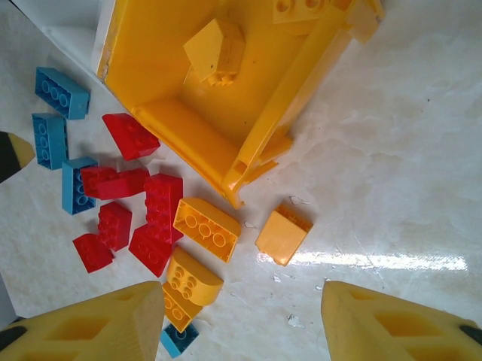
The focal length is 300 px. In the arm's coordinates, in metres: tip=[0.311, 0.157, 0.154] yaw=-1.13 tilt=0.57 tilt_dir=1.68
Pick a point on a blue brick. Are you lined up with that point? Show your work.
Blue brick: at (56, 88)
Where the gripper would land: (344, 185)
Error right in the image: about -0.299 m
Error up in the image: about 0.072 m
Image right, in the arm's axes = (cos(yaw), sin(yaw)) = (cos(-1.13), sin(-1.13)) = (0.427, -0.904)
Image up, in the arm's axes = (-sin(yaw), cos(yaw)) = (0.904, 0.427)
Move = error right * image right + error up * image up = -0.299 * (0.427, -0.904) + 0.072 * (0.904, 0.427) = (-0.063, 0.301) m
New position = tip + move = (0.311, 0.157) + (-0.063, 0.301) = (0.248, 0.458) m
Length of the move = sqrt((-0.063)^2 + 0.301^2) = 0.308 m
Lined up (within 0.02 m)? 0.308 >= 0.02, so no
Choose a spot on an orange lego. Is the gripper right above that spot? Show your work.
Orange lego: at (285, 231)
Where the gripper would land: (344, 185)
Error right in the image: about -0.038 m
Error up in the image: about -0.038 m
Image right, in the arm's axes = (cos(yaw), sin(yaw)) = (cos(-1.13), sin(-1.13)) = (0.427, -0.904)
Image up, in the arm's axes = (-sin(yaw), cos(yaw)) = (0.904, 0.427)
Move = error right * image right + error up * image up = -0.038 * (0.427, -0.904) + (-0.038) * (0.904, 0.427) = (-0.051, 0.018) m
New position = tip + move = (0.311, 0.157) + (-0.051, 0.018) = (0.260, 0.175) m
Length of the move = sqrt((-0.051)^2 + 0.018^2) = 0.054 m
Lined up (within 0.02 m)? 0.054 >= 0.02, so no
